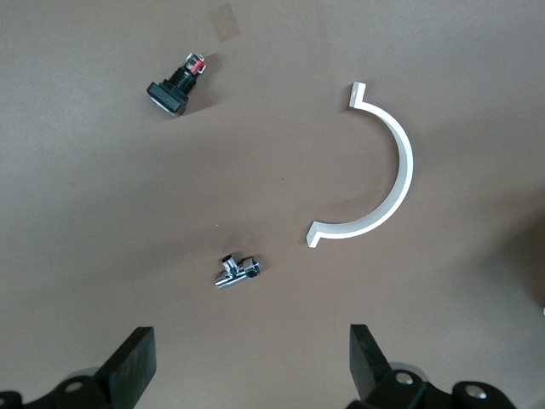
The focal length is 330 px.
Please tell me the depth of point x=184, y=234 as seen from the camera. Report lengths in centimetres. around 41.0cm
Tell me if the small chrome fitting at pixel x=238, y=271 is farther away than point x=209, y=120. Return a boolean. true
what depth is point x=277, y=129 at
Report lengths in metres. around 0.366m
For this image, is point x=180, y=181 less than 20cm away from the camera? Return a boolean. false
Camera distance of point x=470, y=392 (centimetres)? around 9.5cm
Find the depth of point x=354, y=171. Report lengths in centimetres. around 38.6cm
